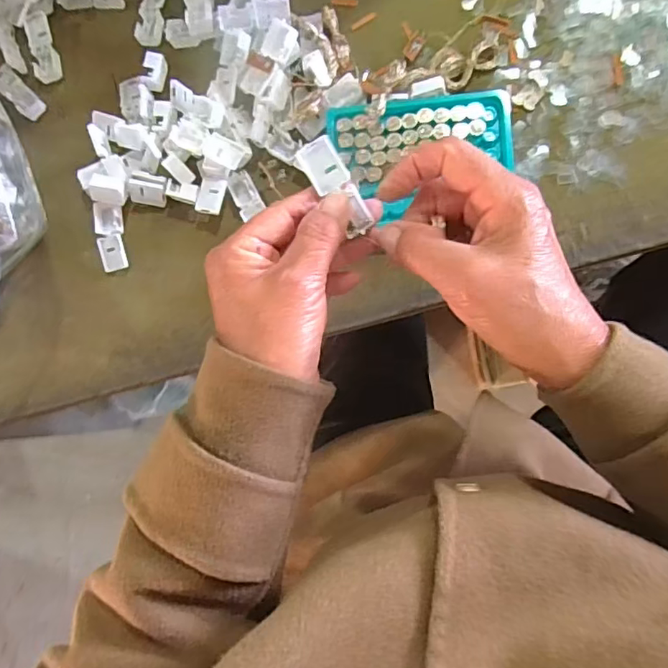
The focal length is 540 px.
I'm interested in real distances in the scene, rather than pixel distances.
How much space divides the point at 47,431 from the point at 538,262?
0.837m

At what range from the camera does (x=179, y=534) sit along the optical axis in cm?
25.6

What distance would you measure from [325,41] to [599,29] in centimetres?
19.7

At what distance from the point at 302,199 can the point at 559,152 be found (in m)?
0.211

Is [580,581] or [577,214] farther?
[577,214]

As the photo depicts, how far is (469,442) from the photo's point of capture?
15.82 inches

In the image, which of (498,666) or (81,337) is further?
(81,337)

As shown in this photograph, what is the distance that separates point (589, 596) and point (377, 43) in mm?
391

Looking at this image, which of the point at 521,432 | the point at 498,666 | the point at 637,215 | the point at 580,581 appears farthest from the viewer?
the point at 521,432

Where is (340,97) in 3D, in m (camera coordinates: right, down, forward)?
(0.005, -0.178, 0.405)

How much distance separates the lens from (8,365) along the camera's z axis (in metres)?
0.427

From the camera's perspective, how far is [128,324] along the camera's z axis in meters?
0.415

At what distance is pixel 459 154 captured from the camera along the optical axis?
25.4cm

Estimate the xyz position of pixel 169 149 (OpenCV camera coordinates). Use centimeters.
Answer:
(-12.6, -14.1, 41.4)

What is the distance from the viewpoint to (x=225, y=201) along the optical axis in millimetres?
408

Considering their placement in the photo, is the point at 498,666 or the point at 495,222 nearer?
the point at 498,666

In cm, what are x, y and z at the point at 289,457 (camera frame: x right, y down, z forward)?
(-2.3, 6.3, 27.3)

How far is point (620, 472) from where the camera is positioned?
26.8 centimetres

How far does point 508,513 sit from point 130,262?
325 mm

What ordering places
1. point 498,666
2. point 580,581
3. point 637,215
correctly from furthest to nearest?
point 637,215
point 580,581
point 498,666

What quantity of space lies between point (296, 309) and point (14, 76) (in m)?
0.363

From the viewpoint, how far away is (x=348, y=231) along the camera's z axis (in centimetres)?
29.4

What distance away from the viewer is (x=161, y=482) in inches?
10.53
